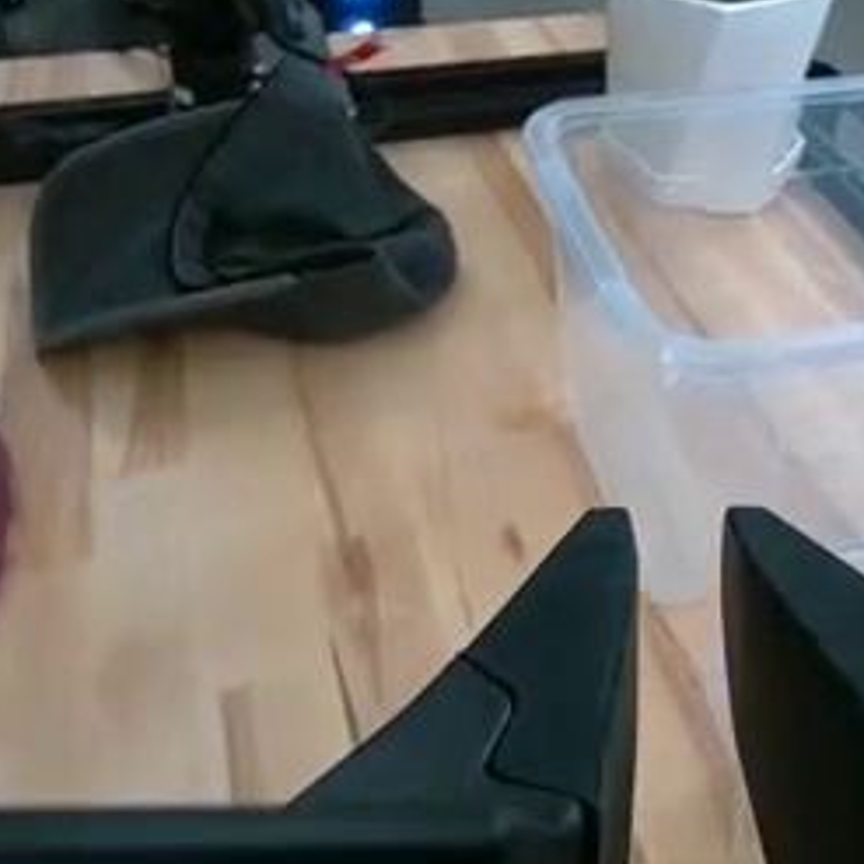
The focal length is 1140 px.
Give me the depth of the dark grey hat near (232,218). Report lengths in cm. 63.6 centimeters
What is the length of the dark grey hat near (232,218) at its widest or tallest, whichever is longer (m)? 0.207 meters
